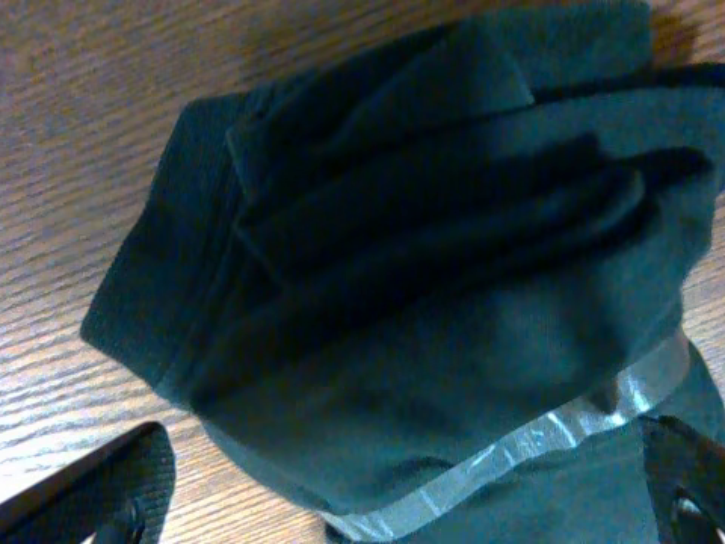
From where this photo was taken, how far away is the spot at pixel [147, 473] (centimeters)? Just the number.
8.9
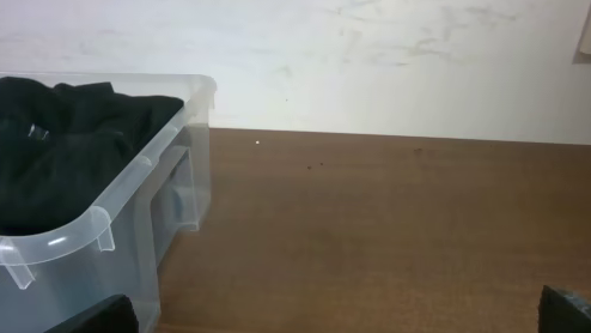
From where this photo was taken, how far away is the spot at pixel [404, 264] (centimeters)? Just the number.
36.0
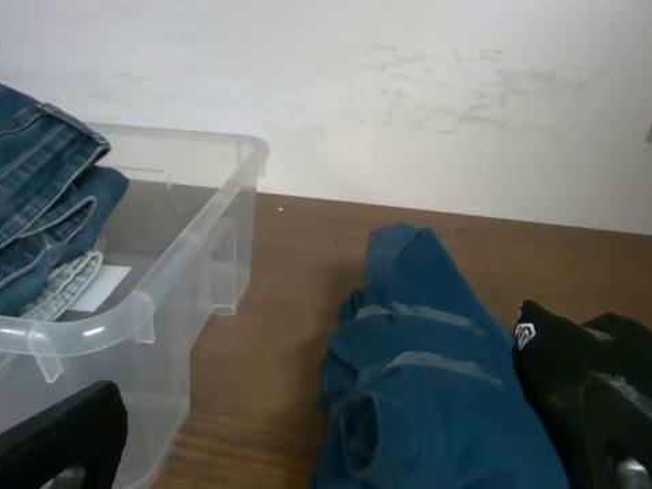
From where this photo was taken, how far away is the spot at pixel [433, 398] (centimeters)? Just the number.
21.5
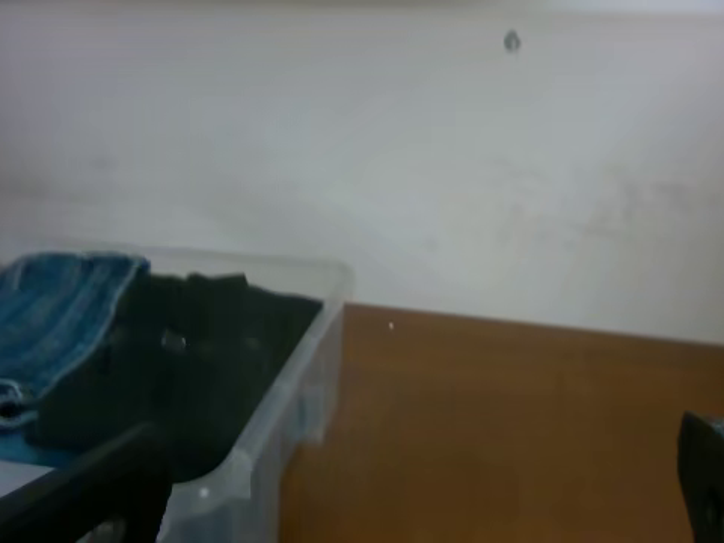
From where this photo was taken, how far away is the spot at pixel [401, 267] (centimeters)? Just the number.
64.9
